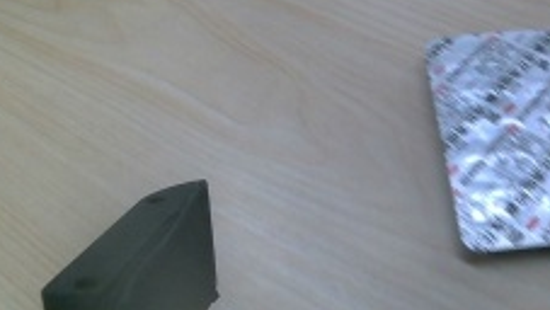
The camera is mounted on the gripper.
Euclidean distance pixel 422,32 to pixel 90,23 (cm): 13.9
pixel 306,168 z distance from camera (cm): 17.6
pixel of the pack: 526,141
